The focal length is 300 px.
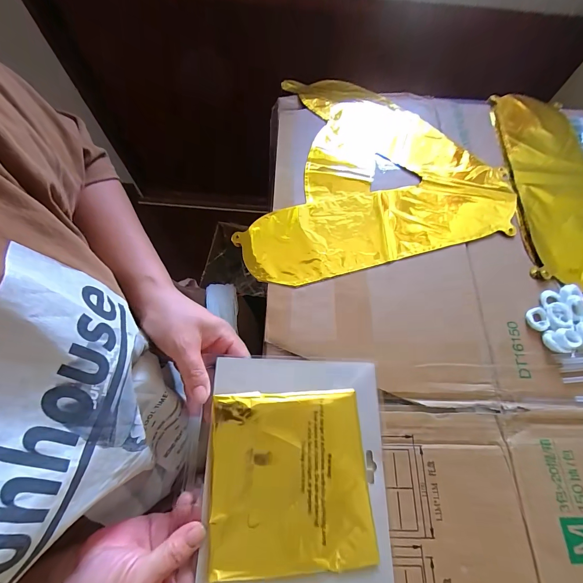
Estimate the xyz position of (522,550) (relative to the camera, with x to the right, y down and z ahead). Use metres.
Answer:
(0.204, 0.229, 0.261)

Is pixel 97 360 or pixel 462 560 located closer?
pixel 97 360

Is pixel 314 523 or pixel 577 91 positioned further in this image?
pixel 577 91

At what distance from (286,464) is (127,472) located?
0.430 ft

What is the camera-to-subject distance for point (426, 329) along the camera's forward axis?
33.5cm

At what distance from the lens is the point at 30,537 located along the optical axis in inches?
6.80

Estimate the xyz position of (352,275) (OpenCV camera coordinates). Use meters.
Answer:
(0.075, -0.020, 0.360)

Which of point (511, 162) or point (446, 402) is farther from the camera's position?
point (511, 162)

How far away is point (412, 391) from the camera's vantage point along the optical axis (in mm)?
311

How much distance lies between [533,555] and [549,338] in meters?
0.21

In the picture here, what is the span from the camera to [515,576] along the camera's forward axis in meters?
0.25

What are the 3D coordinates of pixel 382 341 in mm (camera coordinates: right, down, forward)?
(101, 55, 329)

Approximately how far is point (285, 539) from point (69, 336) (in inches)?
9.05

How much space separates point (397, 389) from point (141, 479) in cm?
27.9

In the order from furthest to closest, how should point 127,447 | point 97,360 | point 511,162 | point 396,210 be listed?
point 511,162
point 396,210
point 127,447
point 97,360

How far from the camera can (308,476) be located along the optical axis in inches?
10.33

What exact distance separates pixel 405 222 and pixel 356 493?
312 millimetres

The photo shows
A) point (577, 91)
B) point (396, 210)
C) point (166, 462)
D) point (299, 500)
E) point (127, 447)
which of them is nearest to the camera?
point (127, 447)

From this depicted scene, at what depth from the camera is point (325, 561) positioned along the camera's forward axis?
24.3 centimetres

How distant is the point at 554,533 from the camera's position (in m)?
0.27

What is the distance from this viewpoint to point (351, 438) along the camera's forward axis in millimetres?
282

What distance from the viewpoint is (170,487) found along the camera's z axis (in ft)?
1.06

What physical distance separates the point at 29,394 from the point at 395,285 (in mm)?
341
